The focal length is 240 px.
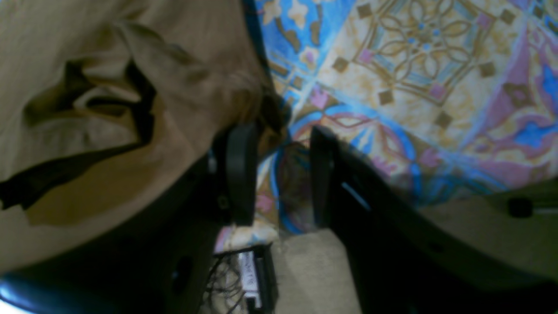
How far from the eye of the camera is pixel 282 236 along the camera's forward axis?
0.488 feet

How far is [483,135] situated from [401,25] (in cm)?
7.7

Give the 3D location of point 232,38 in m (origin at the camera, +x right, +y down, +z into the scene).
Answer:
(-0.026, -0.066, 0.133)

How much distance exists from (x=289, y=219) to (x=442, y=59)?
12.7 centimetres

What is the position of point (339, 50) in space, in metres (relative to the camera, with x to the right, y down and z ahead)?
(0.036, -0.064, 0.142)

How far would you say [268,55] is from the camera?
0.489ft

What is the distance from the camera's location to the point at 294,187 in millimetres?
146

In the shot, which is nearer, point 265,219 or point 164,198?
point 164,198

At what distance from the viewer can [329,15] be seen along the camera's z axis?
143 mm

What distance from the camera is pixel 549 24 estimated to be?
12.4 centimetres

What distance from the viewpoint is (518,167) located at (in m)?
0.129

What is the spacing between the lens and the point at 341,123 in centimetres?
14.2

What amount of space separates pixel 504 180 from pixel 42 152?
0.258 metres

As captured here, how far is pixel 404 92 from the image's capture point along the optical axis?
136 mm

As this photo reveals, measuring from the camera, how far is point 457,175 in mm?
132

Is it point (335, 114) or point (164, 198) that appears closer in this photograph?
point (164, 198)

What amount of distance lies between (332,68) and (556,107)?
12.1 cm

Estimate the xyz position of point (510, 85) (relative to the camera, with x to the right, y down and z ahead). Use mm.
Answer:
(126, -39, 128)

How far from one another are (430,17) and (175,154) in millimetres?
166

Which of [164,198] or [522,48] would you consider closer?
[164,198]

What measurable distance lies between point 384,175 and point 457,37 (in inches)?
3.41
